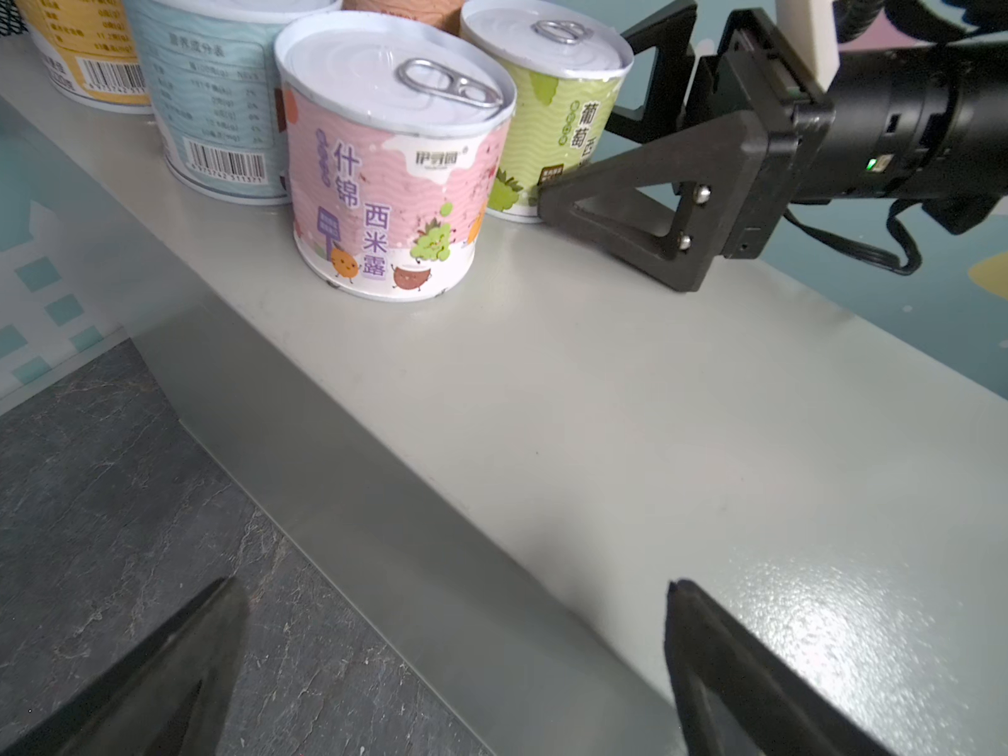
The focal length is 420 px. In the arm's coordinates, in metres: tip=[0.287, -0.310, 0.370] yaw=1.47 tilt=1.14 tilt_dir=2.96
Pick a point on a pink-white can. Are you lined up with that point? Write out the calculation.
Pink-white can: pixel (389, 163)
Where the gripper would land if lowered vertically: (380, 695)
Offset right in the image: about -0.023 m (measured parallel to the ground, though from here the point appears right of the landing spot)
Offset up in the image: about 0.097 m
Image right, in the arm's axes = (cos(yaw), sin(yaw)) = (cos(1.47), sin(1.47)) = (0.101, 0.995)
Image up, in the arm's axes = (-sin(yaw), cos(yaw)) = (-0.995, 0.101)
Move = offset right * image right + offset up * image up = -0.023 * (0.101, 0.995) + 0.097 * (-0.995, 0.101) = (-0.099, -0.013) m
Goal = tip + move = (0.287, -0.310) + (-0.099, -0.013) = (0.188, -0.323) m
Length of the move = sqrt((-0.099)^2 + (-0.013)^2) = 0.100 m
Lined up (within 0.02 m)? 0.100 >= 0.02, so no
